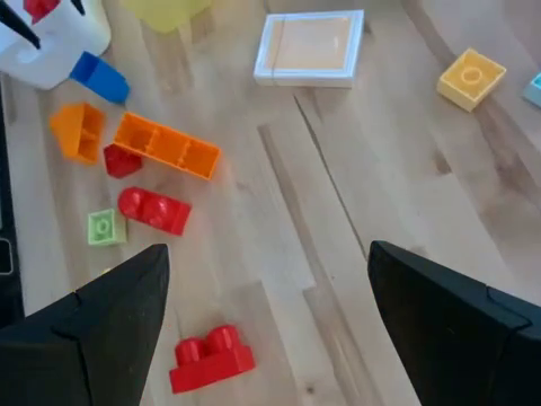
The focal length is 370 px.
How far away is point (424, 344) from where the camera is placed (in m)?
0.084

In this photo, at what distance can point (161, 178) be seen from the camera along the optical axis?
0.371 metres

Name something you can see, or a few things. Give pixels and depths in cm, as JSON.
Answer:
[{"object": "long orange block", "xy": [168, 146], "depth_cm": 34.1}, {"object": "flat white card pack", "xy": [309, 47], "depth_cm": 33.3}, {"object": "green block", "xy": [106, 229], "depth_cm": 35.2}, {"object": "yellow block", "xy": [470, 78], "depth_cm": 28.5}, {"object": "red block", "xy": [153, 208], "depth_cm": 32.4}]

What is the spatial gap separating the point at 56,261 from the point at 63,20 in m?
0.261

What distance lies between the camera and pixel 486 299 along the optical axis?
73 millimetres

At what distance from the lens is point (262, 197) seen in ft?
1.101

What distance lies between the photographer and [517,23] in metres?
0.304

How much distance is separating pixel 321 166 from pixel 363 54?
10.9 cm

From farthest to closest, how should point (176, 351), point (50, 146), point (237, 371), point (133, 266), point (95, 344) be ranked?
point (50, 146) → point (176, 351) → point (237, 371) → point (133, 266) → point (95, 344)

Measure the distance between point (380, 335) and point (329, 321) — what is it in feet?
0.126

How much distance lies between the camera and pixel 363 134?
32.1 cm

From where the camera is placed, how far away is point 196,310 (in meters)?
0.331

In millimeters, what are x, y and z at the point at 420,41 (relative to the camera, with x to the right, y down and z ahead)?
(129, -139, 324)

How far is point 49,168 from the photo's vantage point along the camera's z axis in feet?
1.386

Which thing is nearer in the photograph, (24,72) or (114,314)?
(114,314)

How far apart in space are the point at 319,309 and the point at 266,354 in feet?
0.191

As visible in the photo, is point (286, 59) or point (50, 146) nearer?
point (286, 59)

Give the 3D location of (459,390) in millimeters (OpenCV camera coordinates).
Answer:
(36, 36, 73)
